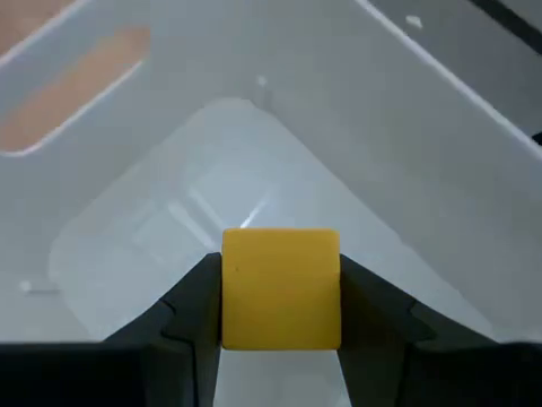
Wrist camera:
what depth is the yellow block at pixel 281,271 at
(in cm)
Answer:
9.1cm.
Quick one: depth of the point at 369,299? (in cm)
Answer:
7.6cm.
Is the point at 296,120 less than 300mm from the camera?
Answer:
Yes.
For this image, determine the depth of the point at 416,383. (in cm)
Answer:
6.1cm.
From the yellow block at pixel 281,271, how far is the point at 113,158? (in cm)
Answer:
10.9cm.
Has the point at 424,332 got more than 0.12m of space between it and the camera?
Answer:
No.
